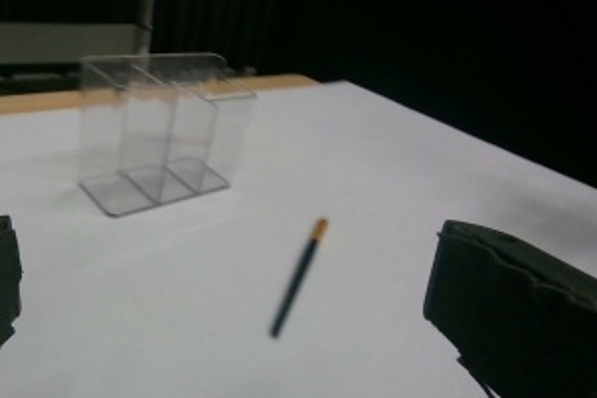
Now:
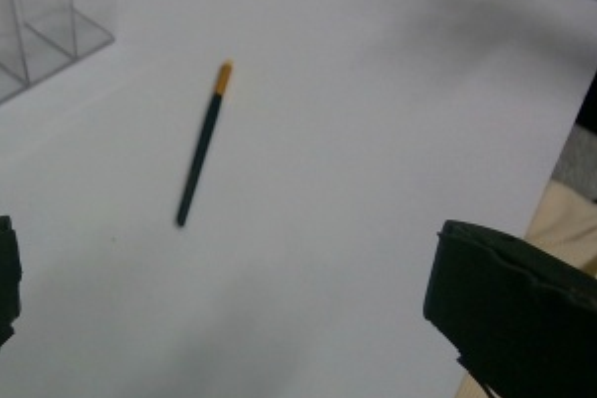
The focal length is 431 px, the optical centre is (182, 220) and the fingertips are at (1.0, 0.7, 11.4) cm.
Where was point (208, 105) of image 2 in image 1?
[306, 246]
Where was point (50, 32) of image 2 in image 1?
[181, 173]
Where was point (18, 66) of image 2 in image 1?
[154, 189]
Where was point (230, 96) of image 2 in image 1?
[325, 243]
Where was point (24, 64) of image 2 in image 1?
[160, 188]
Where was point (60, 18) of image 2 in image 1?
[192, 165]
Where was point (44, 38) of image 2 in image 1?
[175, 176]
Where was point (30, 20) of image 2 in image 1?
[169, 163]
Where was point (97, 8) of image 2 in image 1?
[221, 164]
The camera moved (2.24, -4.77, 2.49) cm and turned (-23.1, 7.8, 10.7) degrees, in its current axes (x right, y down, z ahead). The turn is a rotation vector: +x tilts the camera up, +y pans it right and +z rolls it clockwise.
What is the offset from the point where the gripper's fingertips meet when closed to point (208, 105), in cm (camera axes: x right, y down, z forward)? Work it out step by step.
In image 1: (306, 246)
Lens distortion: small
Without the rotation = (306, 246) rotated by (23.1, -7.8, -10.7) degrees = (236, 49)
Parallax in y = 49 - 105 = -56 px
Pixels from centre = 49 - 220 = -171 px
Depth = (focal length × move down - pixels from centre × move ahead) / parallax = (431 × (-4.77) - (-171) × 2.49) / (-56) = (-2055.87 - (-425.79)) / (-56) = -1630.08 / (-56) = 29.1 cm
Right of the camera = (x - centre x) × depth / focal length = (208 - 182) × 29.1 / 431 = 1.8 cm
Down from the camera = (y - centre y) × depth / focal length = (105 - 220) × 29.1 / 431 = -7.8 cm
From the fingertips = (right, down, depth) - fingertips = (1.8, -7.8, 29.1) - (1.0, 0.7, 11.4) = (0.8, -8.5, 17.7) cm
Between the fingers? no
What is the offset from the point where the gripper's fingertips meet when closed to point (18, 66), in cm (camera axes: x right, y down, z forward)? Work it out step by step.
In image 1: (154, 189)
Lens distortion: small
Without the rotation = (154, 189) rotated by (23.1, -7.8, -10.7) degrees = (63, 10)
Parallax in y = 10 - 66 = -56 px
Pixels from centre = 10 - 220 = -210 px
Depth = (focal length × move down - pixels from centre × move ahead) / parallax = (431 × (-4.77) - (-210) × 2.49) / (-56) = (-2055.87 - (-522.9)) / (-56) = -1532.97 / (-56) = 27.4 cm
Right of the camera = (x - centre x) × depth / focal length = (18 - 182) × 27.4 / 431 = -10.4 cm
Down from the camera = (y - centre y) × depth / focal length = (66 - 220) × 27.4 / 431 = -9.8 cm
From the fingertips = (right, down, depth) - fingertips = (-10.4, -9.8, 27.4) - (1.0, 0.7, 11.4) = (-11.4, -10.5, 16.0) cm
Between the fingers? no
